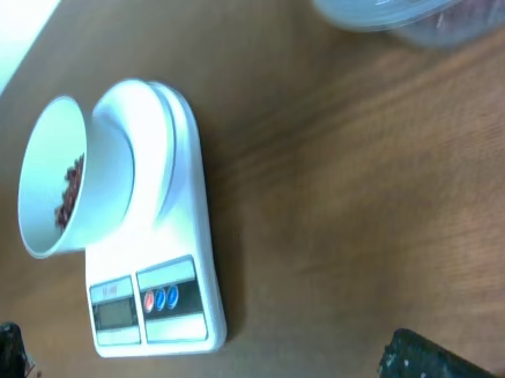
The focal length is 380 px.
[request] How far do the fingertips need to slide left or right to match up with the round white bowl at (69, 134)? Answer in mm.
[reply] left by 123 millimeters
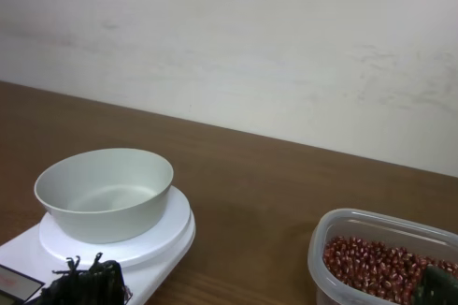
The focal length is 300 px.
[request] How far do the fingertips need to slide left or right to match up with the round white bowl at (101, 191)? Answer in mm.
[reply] left by 196 millimeters
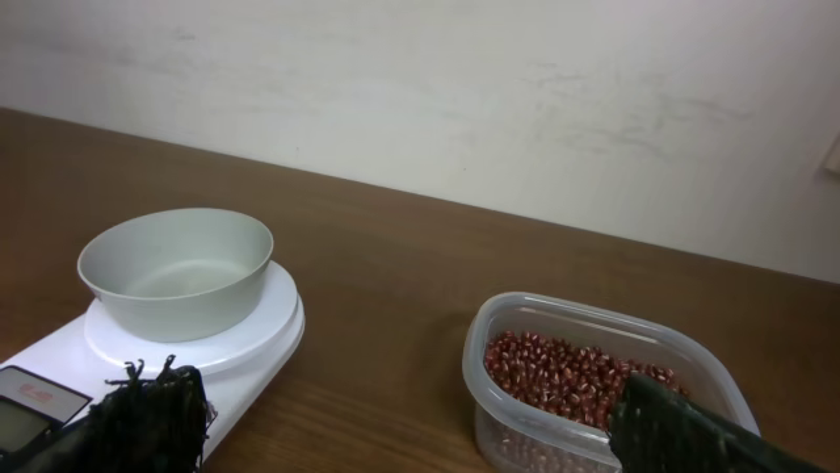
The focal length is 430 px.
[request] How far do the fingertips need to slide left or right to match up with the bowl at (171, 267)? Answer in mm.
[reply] left by 198 millimeters
